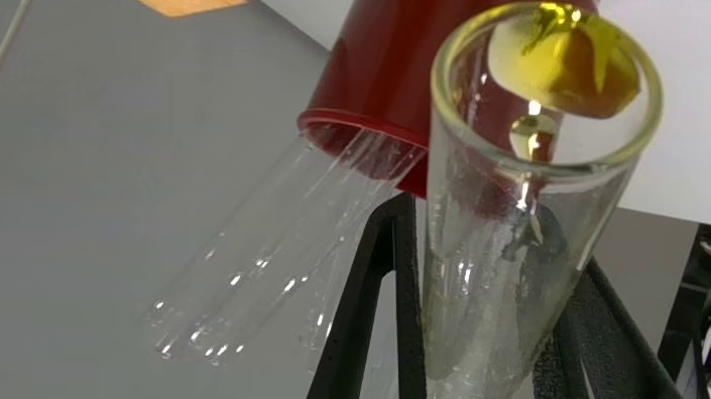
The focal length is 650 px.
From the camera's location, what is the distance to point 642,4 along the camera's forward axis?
0.233 meters

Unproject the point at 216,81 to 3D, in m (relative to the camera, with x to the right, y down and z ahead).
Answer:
(-0.078, -0.067, 0.384)

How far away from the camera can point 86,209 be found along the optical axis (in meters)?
0.353

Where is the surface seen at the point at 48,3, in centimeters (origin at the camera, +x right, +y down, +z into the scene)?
(-14.3, -9.2, 32.5)

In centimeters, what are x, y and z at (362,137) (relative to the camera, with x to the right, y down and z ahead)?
(0.3, -2.0, 21.0)

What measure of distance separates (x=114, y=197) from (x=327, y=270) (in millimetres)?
153

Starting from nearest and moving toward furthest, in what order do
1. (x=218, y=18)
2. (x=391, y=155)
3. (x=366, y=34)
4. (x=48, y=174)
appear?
1. (x=366, y=34)
2. (x=391, y=155)
3. (x=48, y=174)
4. (x=218, y=18)

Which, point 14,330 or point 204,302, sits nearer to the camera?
point 14,330

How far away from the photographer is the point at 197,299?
0.400 metres

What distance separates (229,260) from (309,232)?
5.9 cm

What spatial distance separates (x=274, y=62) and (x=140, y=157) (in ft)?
0.322

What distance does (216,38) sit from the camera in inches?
14.88

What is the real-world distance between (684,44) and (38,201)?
0.305 meters

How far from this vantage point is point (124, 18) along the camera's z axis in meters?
0.347

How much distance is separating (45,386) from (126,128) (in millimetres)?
143

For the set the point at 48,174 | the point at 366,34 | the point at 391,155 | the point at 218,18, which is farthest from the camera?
the point at 218,18

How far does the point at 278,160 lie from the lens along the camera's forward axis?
1.369 feet

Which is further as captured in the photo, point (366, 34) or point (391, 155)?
point (391, 155)

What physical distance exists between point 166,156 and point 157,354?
117 mm

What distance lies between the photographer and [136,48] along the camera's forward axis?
0.353 meters

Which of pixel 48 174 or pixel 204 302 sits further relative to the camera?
pixel 204 302

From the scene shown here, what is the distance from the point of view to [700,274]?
2.364 m

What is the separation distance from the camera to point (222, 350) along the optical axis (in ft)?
1.371
